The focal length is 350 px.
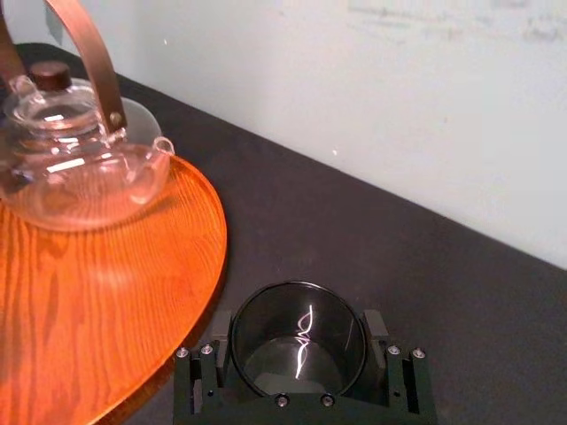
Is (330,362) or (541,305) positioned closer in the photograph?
(330,362)

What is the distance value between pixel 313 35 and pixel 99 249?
0.288m

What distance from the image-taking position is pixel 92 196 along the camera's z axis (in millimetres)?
278

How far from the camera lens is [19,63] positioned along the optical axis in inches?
11.70

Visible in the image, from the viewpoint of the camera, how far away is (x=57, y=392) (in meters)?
0.203

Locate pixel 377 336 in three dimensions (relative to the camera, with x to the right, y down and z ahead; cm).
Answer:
(4.3, 5.6, 16.3)

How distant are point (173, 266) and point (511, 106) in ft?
0.989

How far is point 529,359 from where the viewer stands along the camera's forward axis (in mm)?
239

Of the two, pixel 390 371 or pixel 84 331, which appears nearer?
pixel 390 371

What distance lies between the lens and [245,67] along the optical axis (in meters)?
0.429

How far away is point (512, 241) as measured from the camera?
1.094 feet

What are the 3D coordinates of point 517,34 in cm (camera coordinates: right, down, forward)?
(17.0, -13.5, 25.3)

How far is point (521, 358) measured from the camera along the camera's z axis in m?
0.239

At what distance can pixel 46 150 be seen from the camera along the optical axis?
264 millimetres

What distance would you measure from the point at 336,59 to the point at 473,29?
0.415 feet

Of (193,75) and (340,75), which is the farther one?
(193,75)

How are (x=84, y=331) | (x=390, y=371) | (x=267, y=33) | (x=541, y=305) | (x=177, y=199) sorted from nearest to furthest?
(x=390, y=371) < (x=84, y=331) < (x=541, y=305) < (x=177, y=199) < (x=267, y=33)

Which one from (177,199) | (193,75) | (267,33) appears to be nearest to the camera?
(177,199)

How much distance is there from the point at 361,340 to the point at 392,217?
19.7 centimetres

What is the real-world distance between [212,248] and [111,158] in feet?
0.354

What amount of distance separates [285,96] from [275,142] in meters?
0.067

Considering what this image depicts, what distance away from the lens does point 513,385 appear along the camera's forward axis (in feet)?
0.735

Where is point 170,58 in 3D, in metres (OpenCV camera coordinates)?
(-0.169, -0.234, 0.510)
